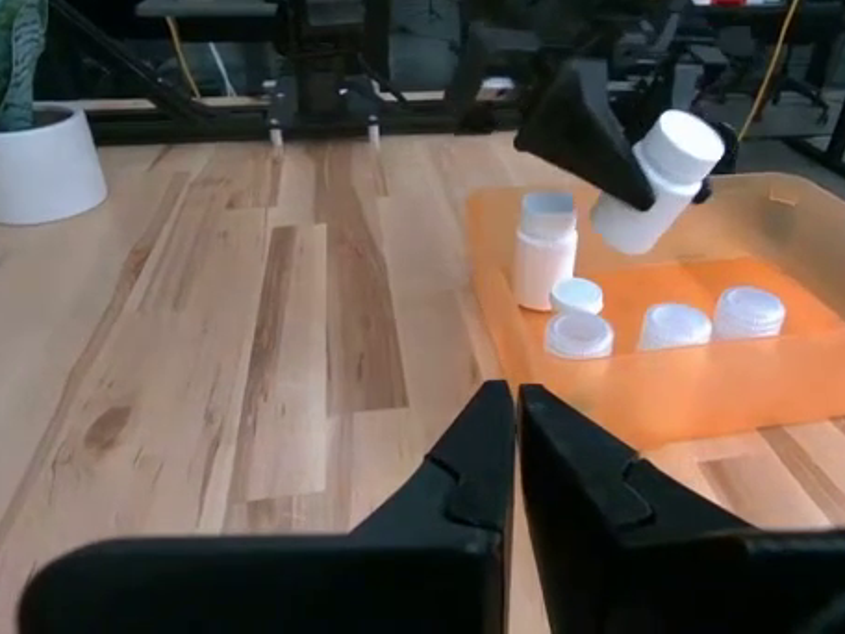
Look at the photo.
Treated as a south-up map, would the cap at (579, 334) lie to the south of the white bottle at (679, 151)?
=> no
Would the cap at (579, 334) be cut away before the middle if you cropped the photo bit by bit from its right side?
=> yes
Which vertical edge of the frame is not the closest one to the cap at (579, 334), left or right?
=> left
